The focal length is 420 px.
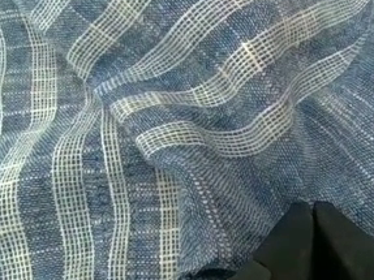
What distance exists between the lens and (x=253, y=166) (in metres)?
0.11

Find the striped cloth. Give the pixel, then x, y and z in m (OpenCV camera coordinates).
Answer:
[295,196], at (0.028, 0.014, 0.106)

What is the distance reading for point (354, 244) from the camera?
0.246ft

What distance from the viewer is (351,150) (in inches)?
4.19

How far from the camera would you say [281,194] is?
0.11 metres

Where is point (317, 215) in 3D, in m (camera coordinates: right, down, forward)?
(0.029, 0.017, 0.091)

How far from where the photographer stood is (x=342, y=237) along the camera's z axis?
0.259ft

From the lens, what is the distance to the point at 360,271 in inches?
2.56

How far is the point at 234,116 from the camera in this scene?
4.28 inches

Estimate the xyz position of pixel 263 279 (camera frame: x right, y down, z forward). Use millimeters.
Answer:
(12, 22, 64)

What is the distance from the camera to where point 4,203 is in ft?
0.36
